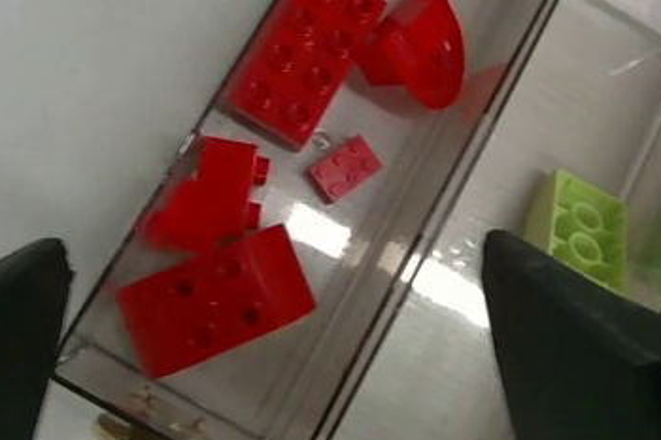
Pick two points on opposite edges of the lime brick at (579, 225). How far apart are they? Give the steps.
Actual span ≈ 3.8 cm
Edges: (533, 201), (626, 251)
Span in the image = sqrt((626 - 533)^2 + (251 - 201)^2) = 106 px
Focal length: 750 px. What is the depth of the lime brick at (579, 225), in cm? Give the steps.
Distance = focal length * actual span / span in the image = 750 * 3.8 / 106 = 26.9 cm
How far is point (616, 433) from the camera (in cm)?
8.7
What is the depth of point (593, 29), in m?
0.310
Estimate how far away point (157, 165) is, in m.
0.280
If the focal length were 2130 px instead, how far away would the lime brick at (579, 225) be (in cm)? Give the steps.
Distance = focal length * actual span / span in the image = 2130 * 3.8 / 106 = 76.4 cm
